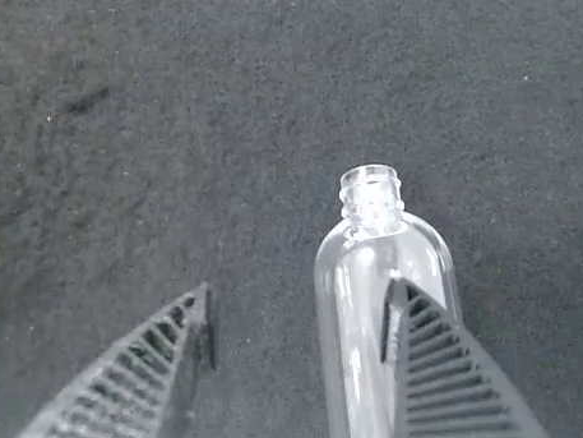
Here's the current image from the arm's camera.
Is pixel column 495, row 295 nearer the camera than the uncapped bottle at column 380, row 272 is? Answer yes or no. no
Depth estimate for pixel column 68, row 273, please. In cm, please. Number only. 20.6
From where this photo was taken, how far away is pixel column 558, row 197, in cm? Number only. 20.5
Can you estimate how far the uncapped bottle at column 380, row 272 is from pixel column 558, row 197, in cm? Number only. 7.9
